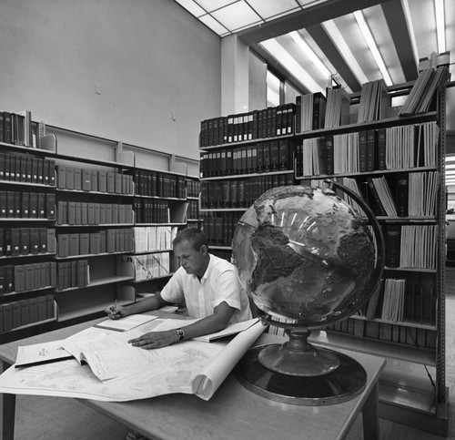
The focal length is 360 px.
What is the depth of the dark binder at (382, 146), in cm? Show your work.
Endpoints: (381, 128), (381, 170)
Real span ≈ 27.3 cm
Apparent span = 170 - 128 = 42 px
Depth = focal length * real span / apparent span = 360 * 27.3 / 42 = 234.0 cm
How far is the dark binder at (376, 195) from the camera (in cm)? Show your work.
Endpoints: (368, 179), (382, 216)
Real span ≈ 26.0 cm
Apparent span = sqrt((382 - 368)^2 + (216 - 179)^2) = 40 px
Depth = focal length * real span / apparent span = 360 * 26.0 / 40 = 234.0 cm
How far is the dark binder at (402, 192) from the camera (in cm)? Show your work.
Endpoints: (402, 174), (401, 216)
Real span ≈ 27.0 cm
Apparent span = sqrt((402 - 401)^2 + (216 - 174)^2) = 42 px
Depth = focal length * real span / apparent span = 360 * 27.0 / 42 = 231.4 cm
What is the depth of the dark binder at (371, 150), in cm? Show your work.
Endpoints: (371, 130), (371, 171)
Real span ≈ 27.3 cm
Apparent span = 171 - 130 = 41 px
Depth = focal length * real span / apparent span = 360 * 27.3 / 41 = 239.7 cm
